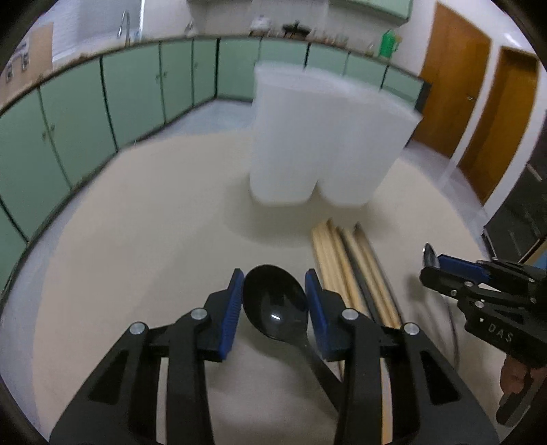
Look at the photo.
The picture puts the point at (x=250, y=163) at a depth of 25.4 cm.
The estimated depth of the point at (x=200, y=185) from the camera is 21.8 cm.
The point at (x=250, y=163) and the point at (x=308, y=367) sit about 22.6 cm from each other.
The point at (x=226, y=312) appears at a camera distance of 8.2 cm.
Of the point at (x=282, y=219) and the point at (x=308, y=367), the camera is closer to the point at (x=308, y=367).
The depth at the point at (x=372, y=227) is 20.7 cm.
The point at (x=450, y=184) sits 145.5 cm from the camera.
